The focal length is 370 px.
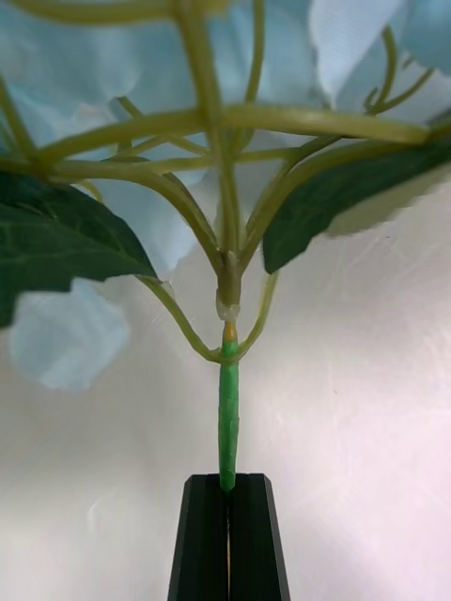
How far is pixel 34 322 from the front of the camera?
0.13 metres

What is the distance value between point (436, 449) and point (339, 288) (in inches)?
2.74

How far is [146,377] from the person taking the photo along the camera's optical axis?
133 mm

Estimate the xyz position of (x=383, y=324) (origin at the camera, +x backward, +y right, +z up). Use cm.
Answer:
(-12.4, 5.5, -0.8)

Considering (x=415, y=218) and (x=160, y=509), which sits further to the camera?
(x=160, y=509)

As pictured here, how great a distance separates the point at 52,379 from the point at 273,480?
9.1 centimetres

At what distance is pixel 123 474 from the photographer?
14.2cm

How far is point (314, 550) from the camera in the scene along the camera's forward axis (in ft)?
0.47

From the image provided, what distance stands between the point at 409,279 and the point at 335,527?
9.8cm

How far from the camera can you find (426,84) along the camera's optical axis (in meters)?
0.10

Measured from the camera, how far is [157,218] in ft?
0.39

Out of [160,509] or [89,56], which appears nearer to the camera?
[89,56]

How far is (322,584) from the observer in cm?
14.5

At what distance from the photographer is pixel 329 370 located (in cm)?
12.9

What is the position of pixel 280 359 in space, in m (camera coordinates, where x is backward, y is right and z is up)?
(-0.129, 0.021, -0.020)

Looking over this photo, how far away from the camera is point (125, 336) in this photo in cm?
13.1

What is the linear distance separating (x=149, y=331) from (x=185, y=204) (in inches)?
1.79

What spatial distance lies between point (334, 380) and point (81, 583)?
13.5 centimetres

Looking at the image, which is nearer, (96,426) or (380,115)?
(380,115)

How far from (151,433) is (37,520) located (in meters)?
0.06

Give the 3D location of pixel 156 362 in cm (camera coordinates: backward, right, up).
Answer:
(-13.2, -2.3, -2.2)
